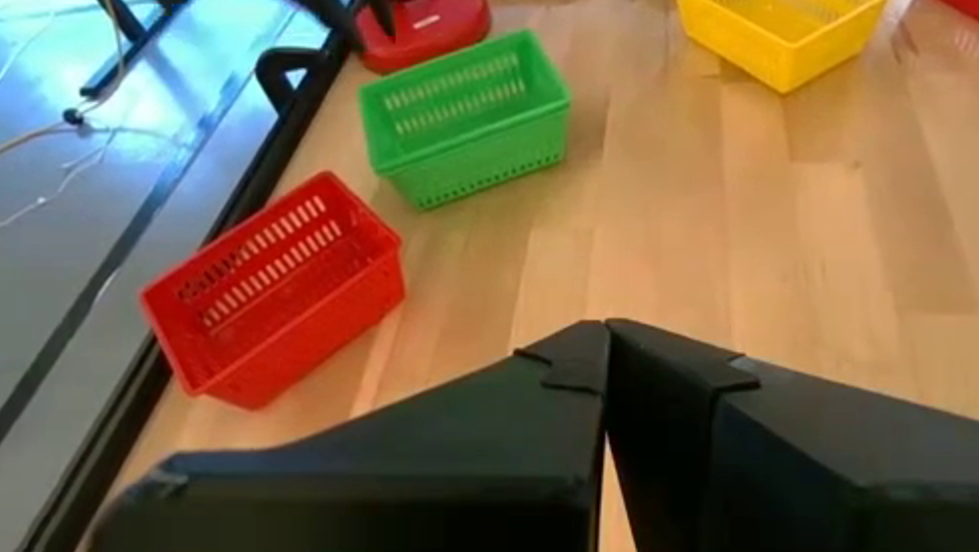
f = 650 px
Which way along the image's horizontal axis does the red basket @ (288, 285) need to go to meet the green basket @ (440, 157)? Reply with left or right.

right

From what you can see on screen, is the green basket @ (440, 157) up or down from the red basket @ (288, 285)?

up

